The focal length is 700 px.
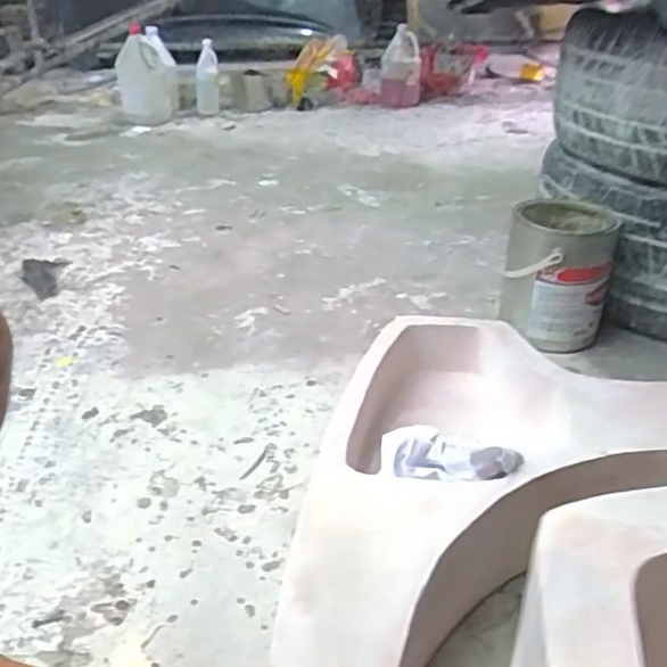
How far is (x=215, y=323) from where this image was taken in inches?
48.31

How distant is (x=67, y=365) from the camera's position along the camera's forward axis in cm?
109.3

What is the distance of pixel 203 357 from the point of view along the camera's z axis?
111.9 cm

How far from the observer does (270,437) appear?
0.944 m

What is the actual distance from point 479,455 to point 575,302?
54.2cm

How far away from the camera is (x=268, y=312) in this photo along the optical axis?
126.5 centimetres

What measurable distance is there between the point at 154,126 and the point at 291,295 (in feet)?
4.896

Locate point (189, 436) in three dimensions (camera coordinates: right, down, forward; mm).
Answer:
(-193, 138, 939)

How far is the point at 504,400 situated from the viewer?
0.897 meters

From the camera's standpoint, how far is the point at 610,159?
115.7 cm

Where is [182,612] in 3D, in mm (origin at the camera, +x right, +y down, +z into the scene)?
(-151, 279, 698)

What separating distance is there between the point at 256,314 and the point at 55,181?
1104 mm

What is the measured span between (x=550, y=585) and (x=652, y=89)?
1.043m

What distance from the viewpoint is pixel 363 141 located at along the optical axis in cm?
248.5

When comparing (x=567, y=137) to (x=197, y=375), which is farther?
(x=567, y=137)

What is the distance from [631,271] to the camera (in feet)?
3.790

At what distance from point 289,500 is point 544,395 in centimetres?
33.7

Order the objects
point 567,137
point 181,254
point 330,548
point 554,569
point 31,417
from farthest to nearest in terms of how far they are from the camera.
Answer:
point 181,254 → point 567,137 → point 31,417 → point 330,548 → point 554,569

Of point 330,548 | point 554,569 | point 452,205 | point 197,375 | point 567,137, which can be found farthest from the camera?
point 452,205

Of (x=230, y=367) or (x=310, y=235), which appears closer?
(x=230, y=367)

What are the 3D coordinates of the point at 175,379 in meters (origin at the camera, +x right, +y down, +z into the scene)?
(-0.240, 0.070, 1.064)

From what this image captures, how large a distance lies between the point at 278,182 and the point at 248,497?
53.80 inches

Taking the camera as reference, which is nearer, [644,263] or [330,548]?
[330,548]
